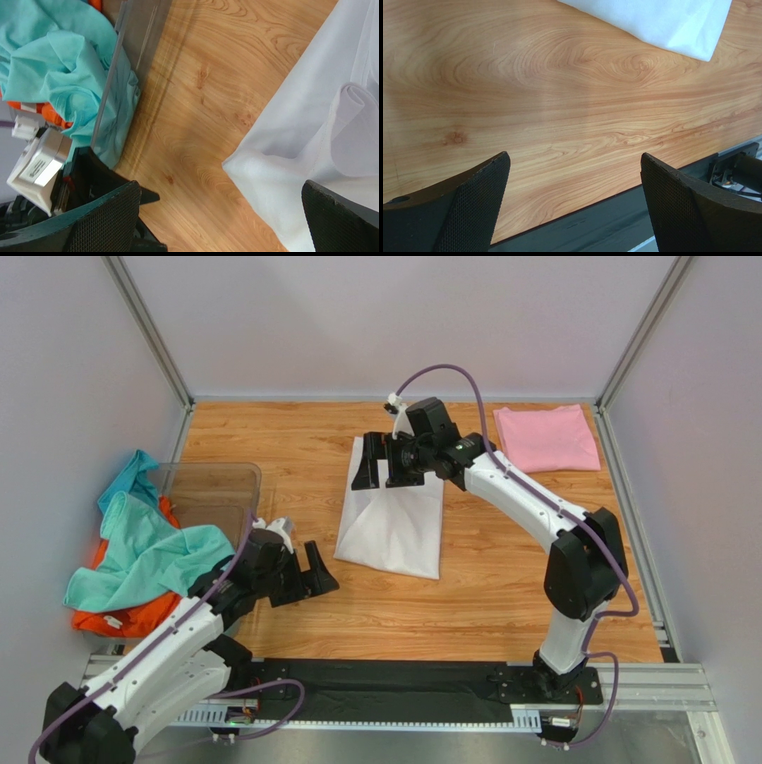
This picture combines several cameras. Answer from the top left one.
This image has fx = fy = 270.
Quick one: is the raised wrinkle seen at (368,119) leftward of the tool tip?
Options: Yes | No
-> No
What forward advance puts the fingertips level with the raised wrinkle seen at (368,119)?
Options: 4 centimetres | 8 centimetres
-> 8 centimetres
